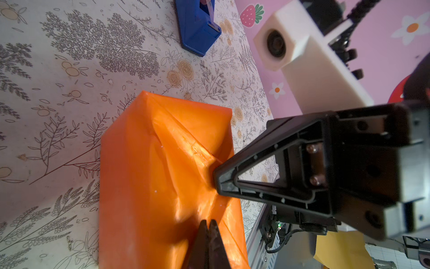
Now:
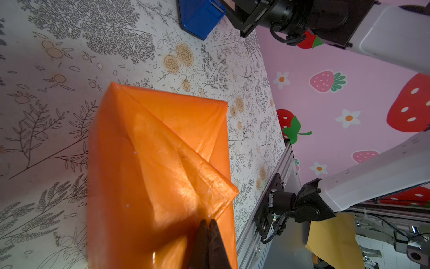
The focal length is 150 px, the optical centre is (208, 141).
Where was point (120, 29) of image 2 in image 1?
[128, 50]
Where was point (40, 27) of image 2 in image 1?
[61, 50]
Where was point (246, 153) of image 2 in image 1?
hidden
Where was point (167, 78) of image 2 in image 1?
[170, 91]
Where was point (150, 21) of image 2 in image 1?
[154, 42]
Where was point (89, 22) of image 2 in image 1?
[102, 44]
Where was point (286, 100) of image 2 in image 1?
[283, 109]
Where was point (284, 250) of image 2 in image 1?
[292, 260]
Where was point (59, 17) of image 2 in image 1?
[77, 41]
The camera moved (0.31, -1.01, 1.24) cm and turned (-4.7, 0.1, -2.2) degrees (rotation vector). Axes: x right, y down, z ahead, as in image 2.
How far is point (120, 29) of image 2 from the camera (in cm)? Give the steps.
Same point in image 1: (128, 50)
Lens distortion: small, but non-square pixels can throw off triangulation
Estimated depth ≈ 19.8 cm
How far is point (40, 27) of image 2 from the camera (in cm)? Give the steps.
Same point in image 1: (61, 50)
Lens distortion: small, but non-square pixels can throw off triangulation
Estimated depth ≈ 14.5 cm
